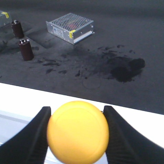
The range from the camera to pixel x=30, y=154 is 7.0 cm.
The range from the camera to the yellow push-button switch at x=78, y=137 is 9.5 cm.
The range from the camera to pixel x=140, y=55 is 45.3 cm.
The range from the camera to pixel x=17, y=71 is 42.4 cm.
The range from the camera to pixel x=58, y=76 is 40.6 cm.
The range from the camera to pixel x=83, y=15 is 65.7 cm.
